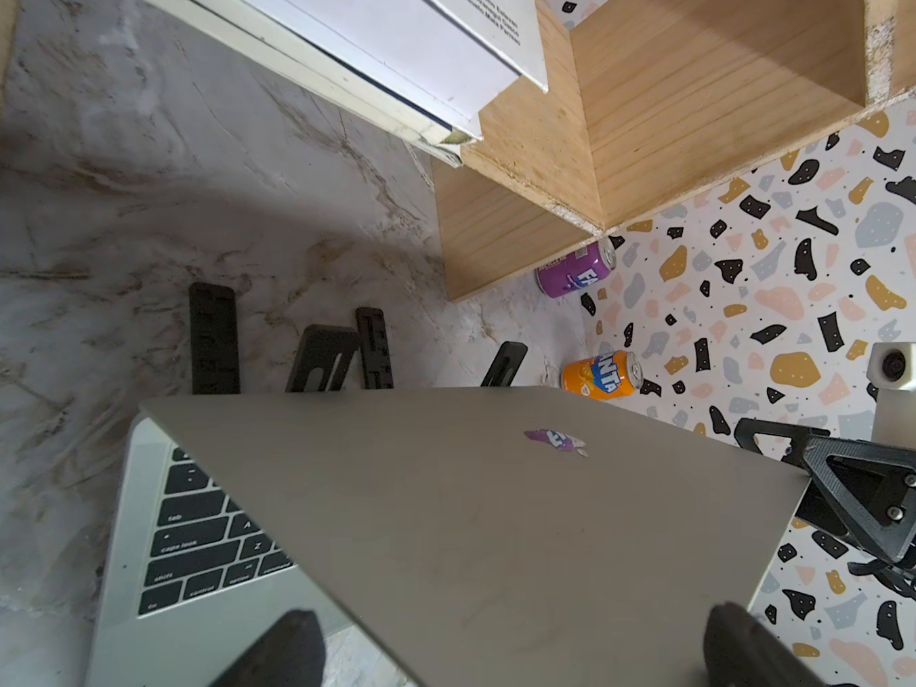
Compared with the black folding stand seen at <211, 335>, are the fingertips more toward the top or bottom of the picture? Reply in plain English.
The fingertips are closer to the bottom edge than the black folding stand seen at <211, 335>.
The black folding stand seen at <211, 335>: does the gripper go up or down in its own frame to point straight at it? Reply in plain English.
In the tool frame, pointing straight at the black folding stand seen at <211, 335> requires the gripper to move down.
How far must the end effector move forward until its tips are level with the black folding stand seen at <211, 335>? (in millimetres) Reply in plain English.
To be level with the black folding stand seen at <211, 335>, the gripper must still advance 251 mm.
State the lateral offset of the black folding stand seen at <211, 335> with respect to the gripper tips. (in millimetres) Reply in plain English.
In the left-right direction, the black folding stand seen at <211, 335> is displaced from the claw by 227 mm left.
